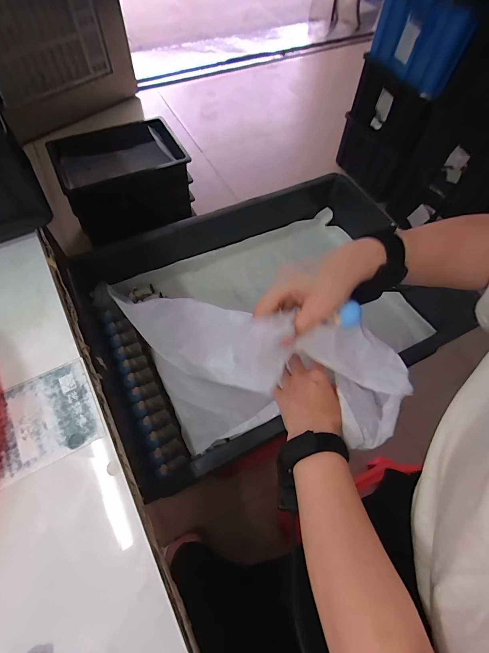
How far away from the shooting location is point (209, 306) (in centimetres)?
51.7

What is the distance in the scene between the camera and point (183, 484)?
446 millimetres

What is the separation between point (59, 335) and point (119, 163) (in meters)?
1.138

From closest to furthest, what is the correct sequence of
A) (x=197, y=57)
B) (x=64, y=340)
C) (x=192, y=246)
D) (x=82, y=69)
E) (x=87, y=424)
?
(x=87, y=424) < (x=64, y=340) < (x=192, y=246) < (x=82, y=69) < (x=197, y=57)

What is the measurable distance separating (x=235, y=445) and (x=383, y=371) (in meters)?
0.202

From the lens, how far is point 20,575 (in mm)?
216

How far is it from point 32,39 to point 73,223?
97.4 cm

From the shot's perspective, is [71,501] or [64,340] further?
[64,340]

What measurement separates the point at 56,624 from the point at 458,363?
3.623 ft

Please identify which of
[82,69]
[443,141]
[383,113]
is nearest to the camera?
[443,141]

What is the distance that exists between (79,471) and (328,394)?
25.7 cm

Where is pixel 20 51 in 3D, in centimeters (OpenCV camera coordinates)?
(-103.1, -125.9, 145.8)

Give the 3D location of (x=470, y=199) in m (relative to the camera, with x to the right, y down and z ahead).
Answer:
(0.821, -0.459, 1.171)

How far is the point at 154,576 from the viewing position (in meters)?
0.219

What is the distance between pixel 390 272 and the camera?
32.6 cm

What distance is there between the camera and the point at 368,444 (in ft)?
1.134

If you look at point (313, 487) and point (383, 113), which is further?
point (383, 113)

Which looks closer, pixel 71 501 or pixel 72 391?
pixel 71 501

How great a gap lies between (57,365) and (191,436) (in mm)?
215

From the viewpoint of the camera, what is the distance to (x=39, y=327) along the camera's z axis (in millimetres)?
307

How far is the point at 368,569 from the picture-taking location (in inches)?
8.95

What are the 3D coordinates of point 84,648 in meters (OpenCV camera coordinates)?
(-0.104, 0.209, 0.197)

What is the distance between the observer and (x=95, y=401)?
27.6cm
